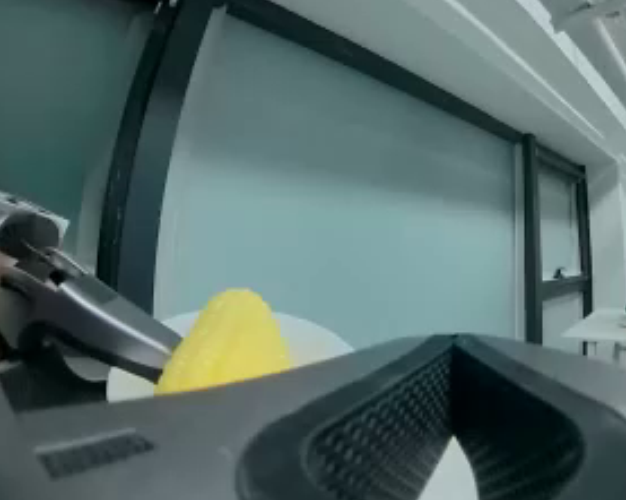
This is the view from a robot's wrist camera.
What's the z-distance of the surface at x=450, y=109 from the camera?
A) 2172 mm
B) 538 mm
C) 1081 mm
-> C
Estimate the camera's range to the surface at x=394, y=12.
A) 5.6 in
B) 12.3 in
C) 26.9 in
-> C
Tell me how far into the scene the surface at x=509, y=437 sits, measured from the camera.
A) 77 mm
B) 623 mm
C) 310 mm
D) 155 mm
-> A
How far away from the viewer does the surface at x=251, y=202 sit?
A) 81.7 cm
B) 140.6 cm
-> A
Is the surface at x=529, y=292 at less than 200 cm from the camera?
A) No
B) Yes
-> B
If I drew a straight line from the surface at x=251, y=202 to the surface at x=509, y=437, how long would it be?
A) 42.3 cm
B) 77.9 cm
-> B
